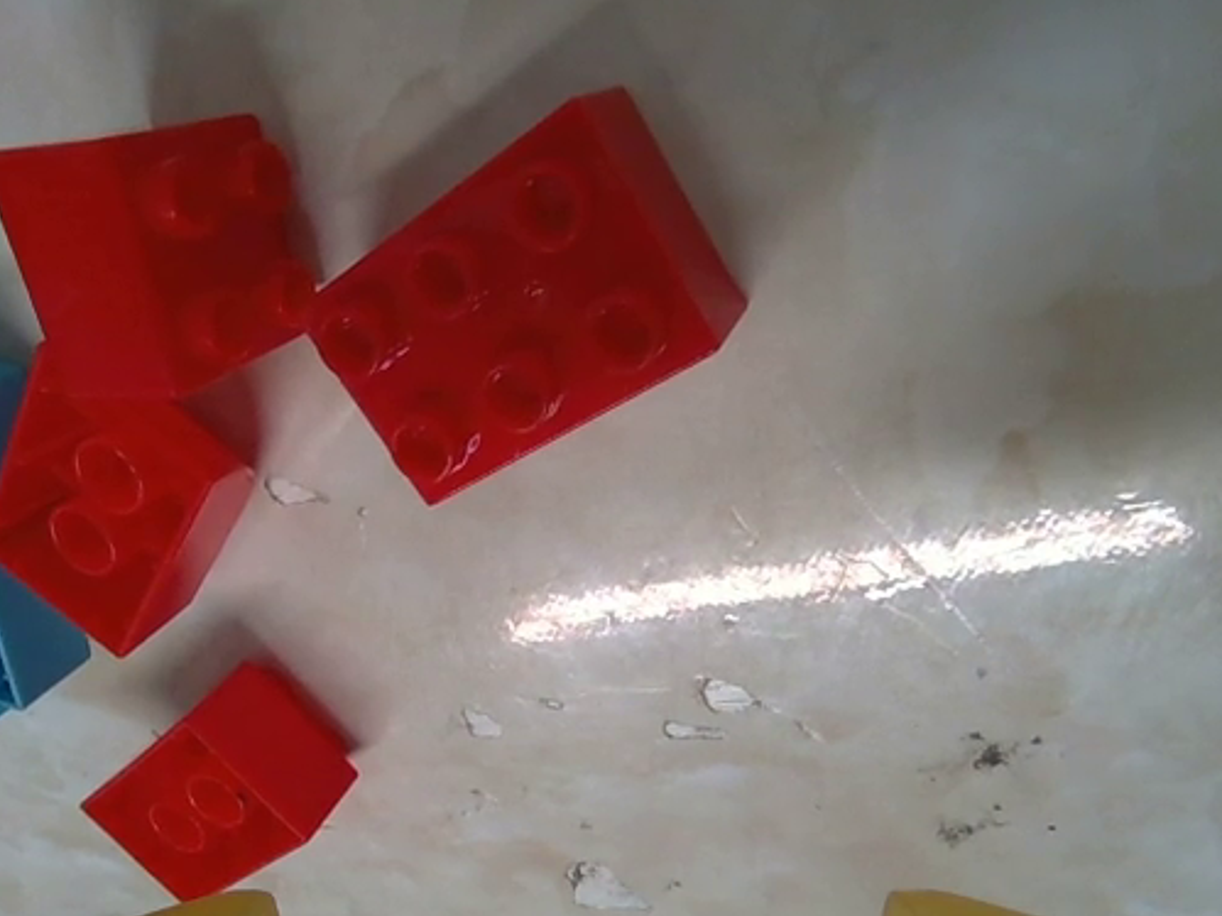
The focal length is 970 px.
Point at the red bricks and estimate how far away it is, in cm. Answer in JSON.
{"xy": [527, 292], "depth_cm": 11.4}
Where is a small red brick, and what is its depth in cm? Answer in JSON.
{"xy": [219, 780], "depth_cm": 17.8}
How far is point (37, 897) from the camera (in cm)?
27.1
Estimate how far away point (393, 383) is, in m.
0.126
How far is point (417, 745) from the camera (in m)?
0.188
